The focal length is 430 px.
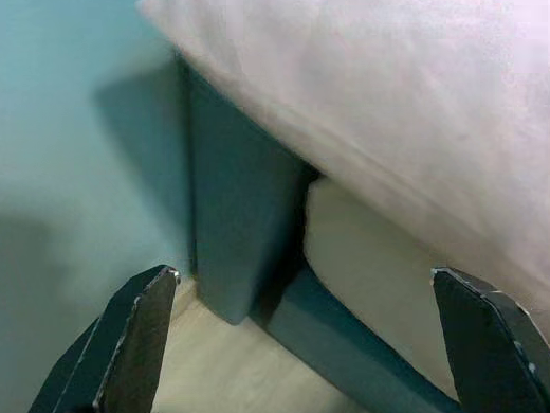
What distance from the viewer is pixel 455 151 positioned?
17.8 centimetres

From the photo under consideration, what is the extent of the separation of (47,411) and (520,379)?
0.076 metres

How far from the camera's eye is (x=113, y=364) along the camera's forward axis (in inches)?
2.80

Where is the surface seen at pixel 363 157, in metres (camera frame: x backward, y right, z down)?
(-0.207, 0.042, -0.023)

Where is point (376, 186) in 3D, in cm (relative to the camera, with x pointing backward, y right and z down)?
(-21.2, 5.0, -1.0)

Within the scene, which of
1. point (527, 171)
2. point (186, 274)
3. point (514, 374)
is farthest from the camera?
point (186, 274)

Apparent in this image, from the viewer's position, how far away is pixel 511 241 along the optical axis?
178 mm

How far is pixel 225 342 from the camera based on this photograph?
2.202ft

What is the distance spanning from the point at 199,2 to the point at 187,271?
0.458m

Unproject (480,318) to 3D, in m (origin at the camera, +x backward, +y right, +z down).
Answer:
(-0.085, 0.041, 0.022)

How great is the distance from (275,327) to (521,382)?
0.597 meters

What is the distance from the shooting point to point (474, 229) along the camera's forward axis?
0.186 meters

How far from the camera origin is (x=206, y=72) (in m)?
0.241

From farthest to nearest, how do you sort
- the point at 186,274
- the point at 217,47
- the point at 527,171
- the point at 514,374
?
the point at 186,274, the point at 217,47, the point at 527,171, the point at 514,374

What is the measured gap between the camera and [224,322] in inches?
27.07

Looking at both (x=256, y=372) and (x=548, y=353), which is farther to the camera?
(x=256, y=372)

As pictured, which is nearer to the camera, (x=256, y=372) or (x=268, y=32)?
(x=268, y=32)

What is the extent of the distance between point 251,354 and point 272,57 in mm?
542

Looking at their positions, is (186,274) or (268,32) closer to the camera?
(268,32)

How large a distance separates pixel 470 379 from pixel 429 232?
0.128 meters

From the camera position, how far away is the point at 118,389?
0.072 meters

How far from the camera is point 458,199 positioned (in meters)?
0.184
